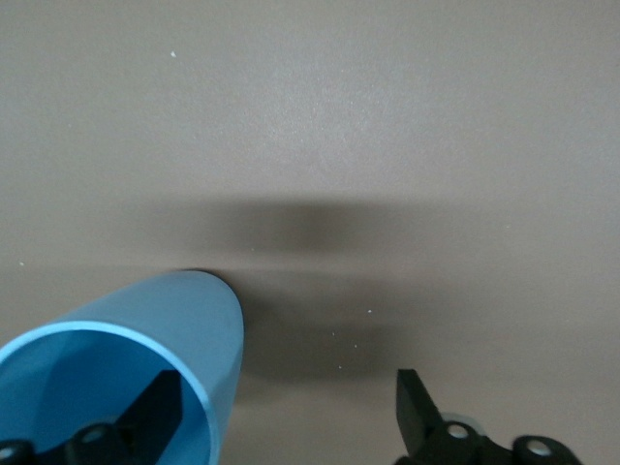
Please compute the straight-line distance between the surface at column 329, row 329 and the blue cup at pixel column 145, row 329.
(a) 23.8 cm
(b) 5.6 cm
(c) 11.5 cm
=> c
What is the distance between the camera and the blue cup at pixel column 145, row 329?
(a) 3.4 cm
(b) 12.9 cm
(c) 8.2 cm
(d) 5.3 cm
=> b
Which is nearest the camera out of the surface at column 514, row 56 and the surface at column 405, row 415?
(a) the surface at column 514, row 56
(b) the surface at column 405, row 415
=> b
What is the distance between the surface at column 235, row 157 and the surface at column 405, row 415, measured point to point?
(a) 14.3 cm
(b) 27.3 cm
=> a
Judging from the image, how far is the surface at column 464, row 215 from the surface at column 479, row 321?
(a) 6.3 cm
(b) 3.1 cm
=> a
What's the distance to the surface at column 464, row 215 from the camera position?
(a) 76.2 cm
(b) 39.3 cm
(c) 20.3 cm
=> c
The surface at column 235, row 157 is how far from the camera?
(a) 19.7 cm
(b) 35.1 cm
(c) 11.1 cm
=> a
